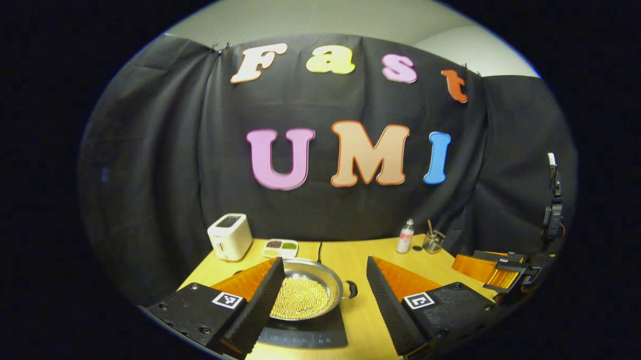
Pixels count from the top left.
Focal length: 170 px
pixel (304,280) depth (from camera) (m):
0.419
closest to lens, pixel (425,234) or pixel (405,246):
pixel (405,246)
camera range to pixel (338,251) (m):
0.695
